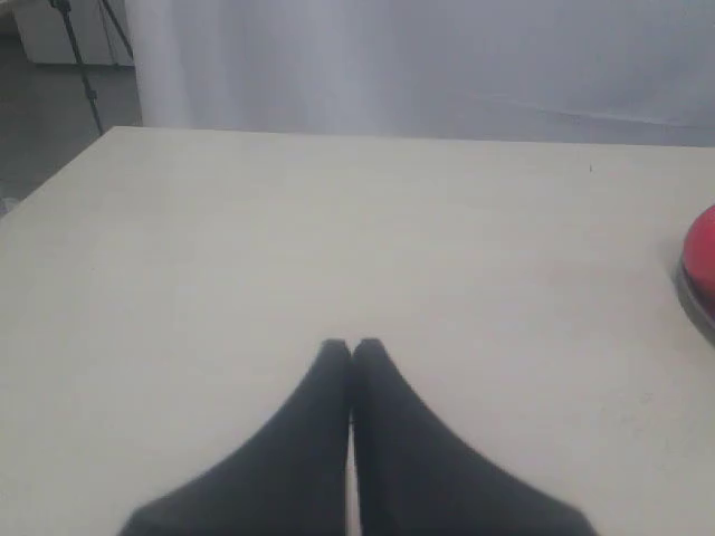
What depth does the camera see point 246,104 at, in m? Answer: 0.913
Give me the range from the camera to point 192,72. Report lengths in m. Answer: 0.864
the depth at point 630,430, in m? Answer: 0.309
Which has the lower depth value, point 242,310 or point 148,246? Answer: point 242,310
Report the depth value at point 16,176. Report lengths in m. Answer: 2.431
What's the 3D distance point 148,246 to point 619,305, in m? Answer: 0.373
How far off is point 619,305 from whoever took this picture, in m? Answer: 0.399
